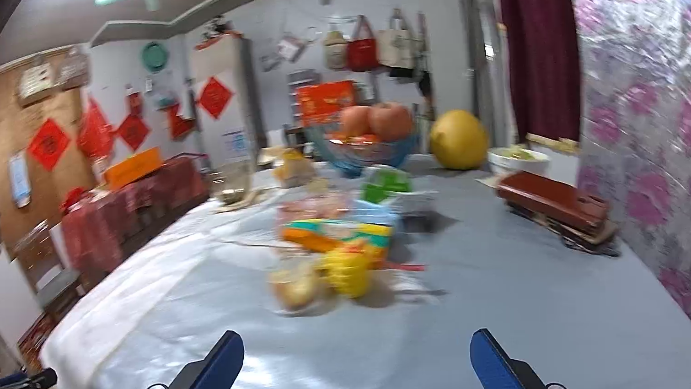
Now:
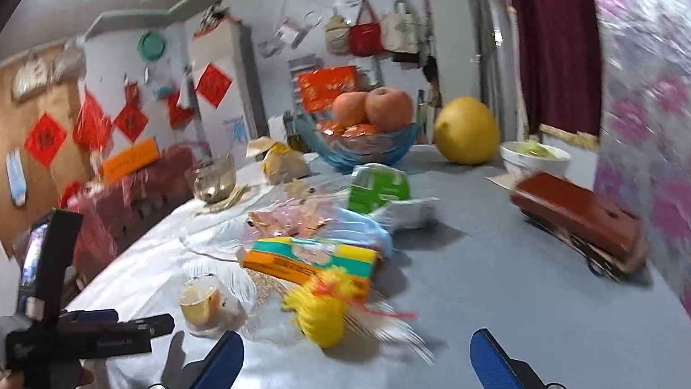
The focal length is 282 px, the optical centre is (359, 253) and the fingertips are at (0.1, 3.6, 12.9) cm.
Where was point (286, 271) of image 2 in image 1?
[318, 243]
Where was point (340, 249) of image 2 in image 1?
[362, 226]
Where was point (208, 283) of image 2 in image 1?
[239, 264]
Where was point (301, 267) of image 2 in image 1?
[330, 240]
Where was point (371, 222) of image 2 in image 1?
[384, 209]
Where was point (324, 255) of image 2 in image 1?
[349, 231]
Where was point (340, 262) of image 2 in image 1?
[362, 235]
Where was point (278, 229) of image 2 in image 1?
[306, 214]
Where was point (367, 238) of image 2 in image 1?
[383, 219]
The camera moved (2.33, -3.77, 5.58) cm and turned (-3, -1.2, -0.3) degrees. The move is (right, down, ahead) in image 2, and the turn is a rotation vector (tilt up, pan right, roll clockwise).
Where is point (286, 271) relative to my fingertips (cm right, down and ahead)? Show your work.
Match in image 1: (318, 243)
Lens distortion: small
Corrected for the turn = (318, 243) rotated by (3, 1.2, 0.3) degrees = (324, 228)
Parallax in y = 228 - 271 = -43 px
Pixels from centre = 228 - 253 = -25 px
Depth = (focal length * move down - pixels from centre * move ahead) / parallax = (282 * (-3.77) - (-25) * 5.58) / (-43) = (-1063.14 - (-139.5)) / (-43) = -923.64 / (-43) = 21.5 cm
Right of the camera: about -5.7 cm
Down from the camera: about 1.4 cm
From the fingertips = (right, down, depth) - fingertips = (-5.7, 1.4, 21.5) - (0.1, 3.6, 12.9) = (-5.8, -2.2, 8.6) cm
If I closed now, would that point be between the fingertips? no
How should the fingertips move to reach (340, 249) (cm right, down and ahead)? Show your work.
Match in image 1: (362, 226)
Lens distortion: small
Corrected for the turn = (362, 226) rotated by (3, 1.2, 0.3) degrees = (368, 211)
Parallax in y = 211 - 249 = -38 px
Pixels from centre = 211 - 253 = -42 px
Depth = (focal length * move down - pixels from centre * move ahead) / parallax = (282 * (-3.77) - (-42) * 5.58) / (-38) = (-1063.14 - (-234.36)) / (-38) = -828.78 / (-38) = 21.8 cm
Right of the camera = (x - centre x) * depth / focal length = (340 - 359) * 21.8 / 282 = -1.5 cm
Down from the camera = (y - centre y) * depth / focal length = (249 - 253) * 21.8 / 282 = -0.3 cm
From the fingertips = (right, down, depth) - fingertips = (-1.5, -0.3, 21.8) - (0.1, 3.6, 12.9) = (-1.6, -3.9, 8.9) cm
If I closed now, would that point be between the fingertips? no
